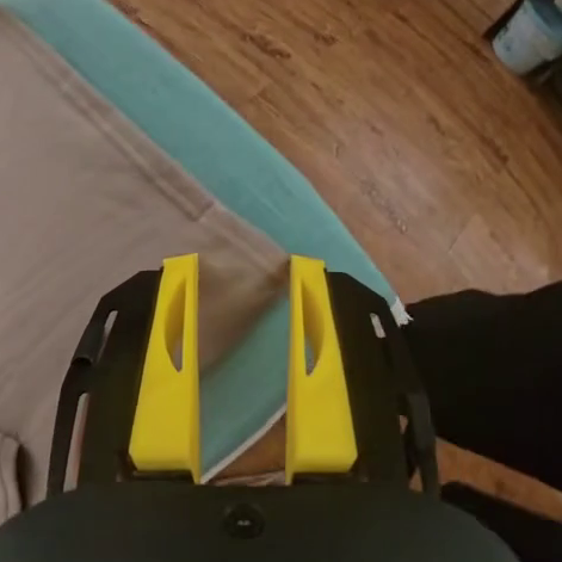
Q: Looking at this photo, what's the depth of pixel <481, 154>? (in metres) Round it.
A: Close to 1.06 m.
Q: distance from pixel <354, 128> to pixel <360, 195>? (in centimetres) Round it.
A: The distance is about 22 cm.
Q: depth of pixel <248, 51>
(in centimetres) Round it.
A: I'd say 94 cm.
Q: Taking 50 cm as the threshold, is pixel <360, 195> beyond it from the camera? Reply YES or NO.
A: YES
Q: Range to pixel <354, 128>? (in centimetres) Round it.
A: Roughly 99 cm.
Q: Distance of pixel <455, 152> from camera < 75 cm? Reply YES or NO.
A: NO
